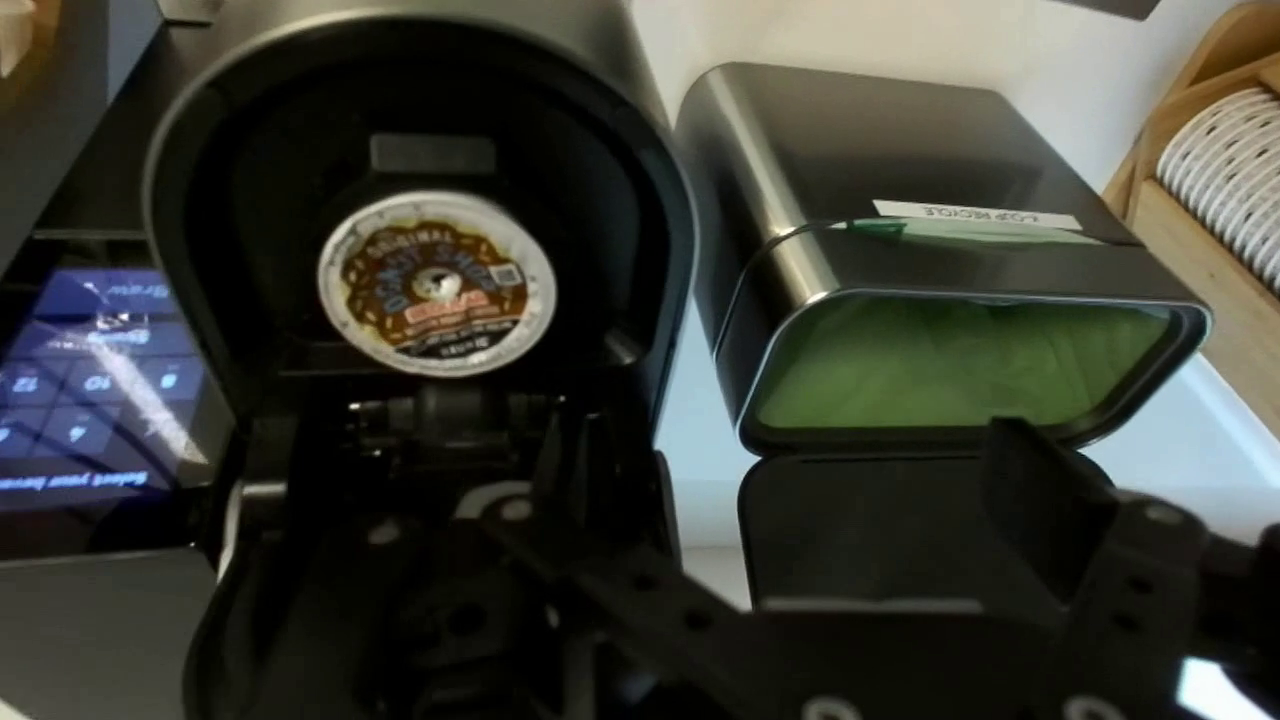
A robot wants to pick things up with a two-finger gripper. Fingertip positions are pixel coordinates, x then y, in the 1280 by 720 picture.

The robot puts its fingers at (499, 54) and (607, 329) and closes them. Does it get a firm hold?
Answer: No

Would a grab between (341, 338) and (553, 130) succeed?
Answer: Yes

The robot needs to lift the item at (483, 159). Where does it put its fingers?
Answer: [[259, 191], [575, 320]]

